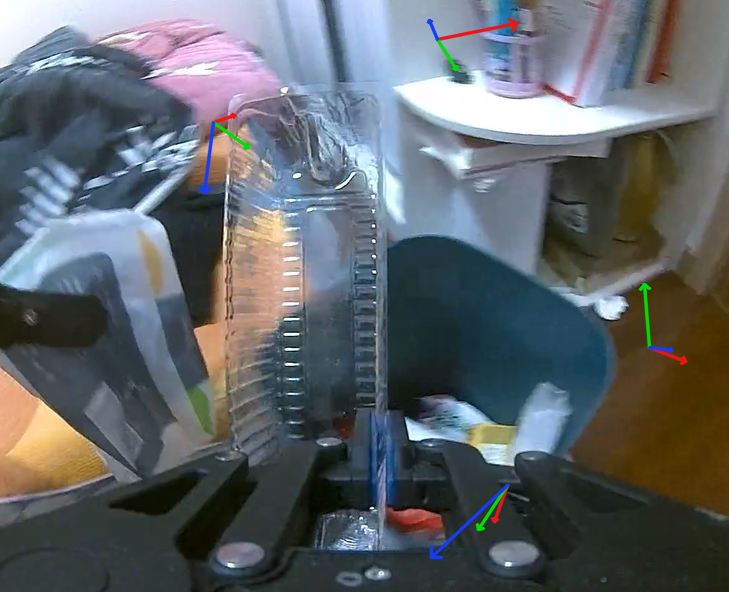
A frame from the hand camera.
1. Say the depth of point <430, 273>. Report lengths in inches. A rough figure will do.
17 inches.
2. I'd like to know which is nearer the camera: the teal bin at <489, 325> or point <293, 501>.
Point <293, 501> is nearer the lens.
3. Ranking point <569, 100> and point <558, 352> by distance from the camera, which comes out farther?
My answer is point <569, 100>.
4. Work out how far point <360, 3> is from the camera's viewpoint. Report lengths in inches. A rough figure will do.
Point <360, 3> sits about 34 inches away.
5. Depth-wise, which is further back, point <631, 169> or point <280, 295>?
Point <631, 169> is the more distant one.
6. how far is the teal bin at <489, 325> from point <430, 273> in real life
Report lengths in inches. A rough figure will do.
Around 3 inches, point to point.
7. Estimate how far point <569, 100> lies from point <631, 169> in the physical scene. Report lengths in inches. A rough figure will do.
Roughly 9 inches in a straight line.
